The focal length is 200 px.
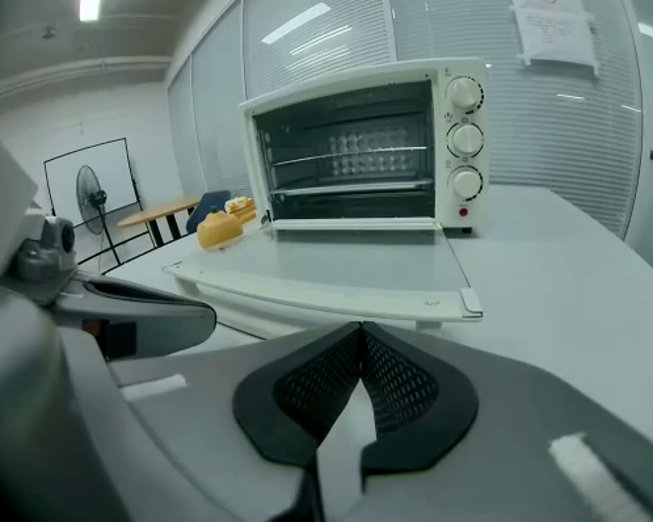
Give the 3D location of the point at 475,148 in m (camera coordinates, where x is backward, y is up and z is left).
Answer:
(-0.181, 0.142, -0.190)

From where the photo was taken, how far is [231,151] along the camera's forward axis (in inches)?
57.13

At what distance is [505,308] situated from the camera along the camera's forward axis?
0.467 feet

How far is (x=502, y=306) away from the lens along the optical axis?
14.6cm

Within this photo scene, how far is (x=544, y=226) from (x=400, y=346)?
1.367 ft

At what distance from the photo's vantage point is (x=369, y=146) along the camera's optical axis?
45.1cm

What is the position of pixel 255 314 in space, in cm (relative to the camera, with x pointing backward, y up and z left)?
(-22.8, -6.2, 8.3)

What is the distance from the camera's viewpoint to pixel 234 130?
4.340ft

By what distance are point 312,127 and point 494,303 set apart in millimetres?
536

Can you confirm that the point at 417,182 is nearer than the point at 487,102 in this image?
No

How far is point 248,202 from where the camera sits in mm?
564

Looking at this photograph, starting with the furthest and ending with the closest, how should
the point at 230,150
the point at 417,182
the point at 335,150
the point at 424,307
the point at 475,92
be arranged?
the point at 230,150 → the point at 335,150 → the point at 417,182 → the point at 475,92 → the point at 424,307

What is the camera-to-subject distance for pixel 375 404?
90 millimetres

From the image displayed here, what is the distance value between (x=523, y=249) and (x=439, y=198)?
0.501 ft

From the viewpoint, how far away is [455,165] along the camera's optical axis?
211mm

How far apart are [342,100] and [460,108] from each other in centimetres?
19.2

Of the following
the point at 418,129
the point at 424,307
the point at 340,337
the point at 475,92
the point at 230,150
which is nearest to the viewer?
the point at 340,337

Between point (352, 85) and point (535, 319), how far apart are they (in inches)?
14.34

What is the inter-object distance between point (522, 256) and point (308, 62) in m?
1.233

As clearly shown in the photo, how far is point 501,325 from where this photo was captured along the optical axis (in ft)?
0.431

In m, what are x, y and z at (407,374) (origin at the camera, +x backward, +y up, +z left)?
(-0.068, -0.045, -0.029)

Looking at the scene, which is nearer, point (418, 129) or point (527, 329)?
point (527, 329)

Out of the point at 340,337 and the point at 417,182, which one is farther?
the point at 417,182
